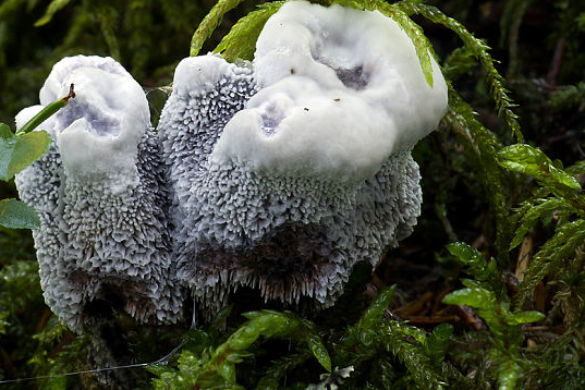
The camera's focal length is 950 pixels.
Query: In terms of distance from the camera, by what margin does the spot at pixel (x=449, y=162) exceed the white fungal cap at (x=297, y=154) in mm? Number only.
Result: 71
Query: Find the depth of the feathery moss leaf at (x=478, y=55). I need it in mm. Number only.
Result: 181
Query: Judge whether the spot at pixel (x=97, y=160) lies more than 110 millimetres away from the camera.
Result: yes
